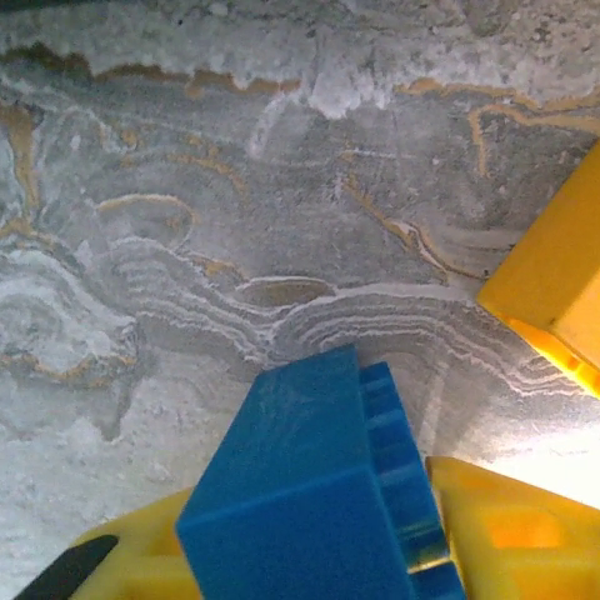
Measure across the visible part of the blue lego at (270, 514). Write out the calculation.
Actual size ≈ 2.9 cm
Opposite edges: (181, 543), (422, 466)
Apparent size = √((422 - 181)² + (543 - 466)²) = 253 px
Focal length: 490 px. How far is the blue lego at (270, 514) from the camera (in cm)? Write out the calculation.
Distance from the camera = focal length · actual size / apparent size = 490 · 2.9 / 253 = 5.6 cm
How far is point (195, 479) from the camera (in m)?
0.093
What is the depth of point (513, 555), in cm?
5.8
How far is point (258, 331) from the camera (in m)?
0.090
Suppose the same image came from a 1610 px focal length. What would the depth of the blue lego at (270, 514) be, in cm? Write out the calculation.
Distance from the camera = focal length · actual size / apparent size = 1610 · 2.9 / 253 = 18.5 cm
